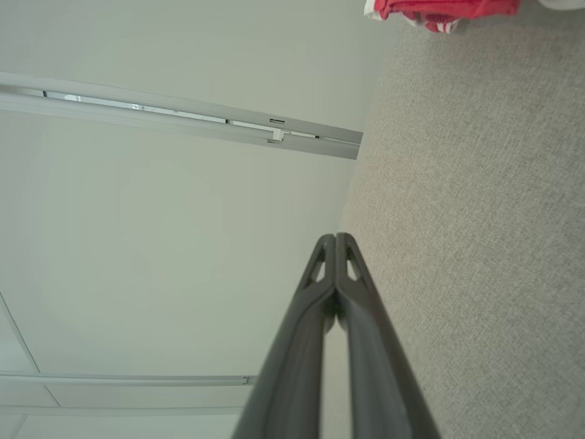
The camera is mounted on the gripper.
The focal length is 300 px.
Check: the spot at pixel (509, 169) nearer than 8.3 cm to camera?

no

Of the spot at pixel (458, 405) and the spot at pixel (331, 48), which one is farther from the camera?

the spot at pixel (331, 48)

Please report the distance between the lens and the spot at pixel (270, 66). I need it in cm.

62.6 cm

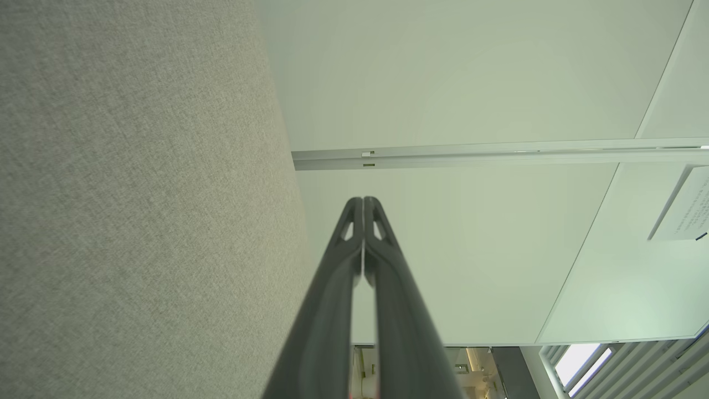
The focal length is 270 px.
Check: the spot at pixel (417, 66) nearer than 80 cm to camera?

yes

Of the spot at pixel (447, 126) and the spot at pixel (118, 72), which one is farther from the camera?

the spot at pixel (447, 126)

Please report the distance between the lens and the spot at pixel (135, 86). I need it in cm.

15.5 cm

